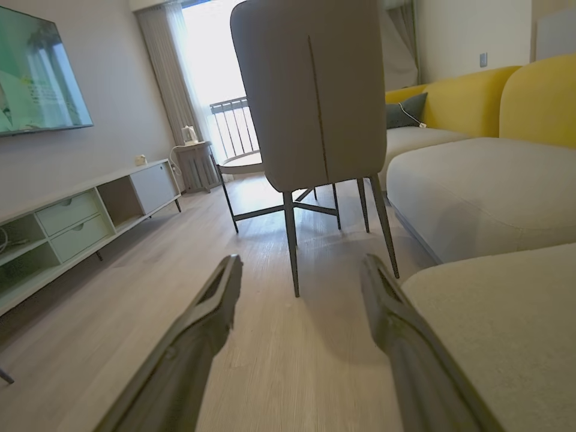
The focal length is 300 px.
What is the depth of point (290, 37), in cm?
78.4
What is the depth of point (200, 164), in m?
3.697
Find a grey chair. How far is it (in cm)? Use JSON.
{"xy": [311, 90], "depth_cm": 84.0}
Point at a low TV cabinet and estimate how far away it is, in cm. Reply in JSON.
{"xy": [35, 227], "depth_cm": 144.4}
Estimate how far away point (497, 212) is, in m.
0.689
